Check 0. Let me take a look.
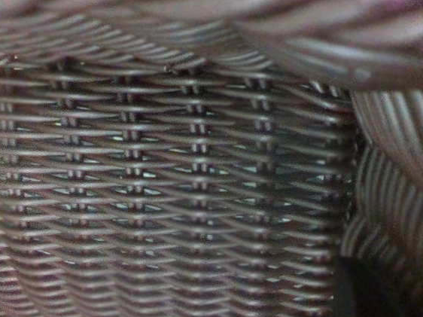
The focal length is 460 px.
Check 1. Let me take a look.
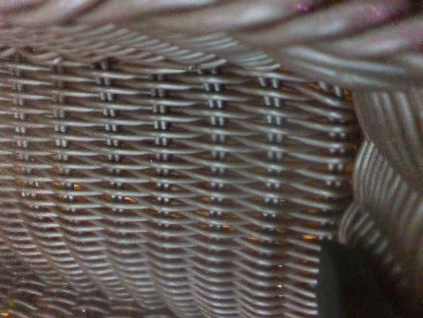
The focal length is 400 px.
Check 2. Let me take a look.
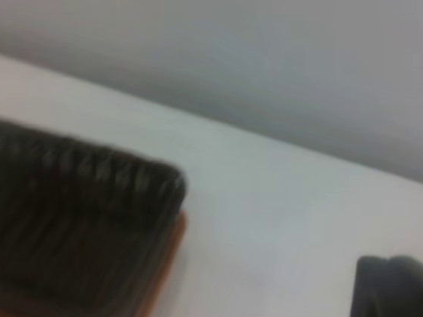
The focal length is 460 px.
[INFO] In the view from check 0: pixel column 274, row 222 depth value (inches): 6.3
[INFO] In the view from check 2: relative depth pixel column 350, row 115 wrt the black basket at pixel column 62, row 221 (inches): 8.2
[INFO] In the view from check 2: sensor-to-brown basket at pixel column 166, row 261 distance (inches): 18.7
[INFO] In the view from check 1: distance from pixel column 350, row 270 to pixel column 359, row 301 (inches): 0.5
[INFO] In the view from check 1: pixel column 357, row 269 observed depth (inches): 4.1
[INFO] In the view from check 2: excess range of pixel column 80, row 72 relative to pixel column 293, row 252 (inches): 10.3
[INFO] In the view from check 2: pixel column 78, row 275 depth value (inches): 20.1
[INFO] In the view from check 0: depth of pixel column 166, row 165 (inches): 6.5
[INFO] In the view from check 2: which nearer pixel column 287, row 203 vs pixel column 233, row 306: pixel column 233, row 306
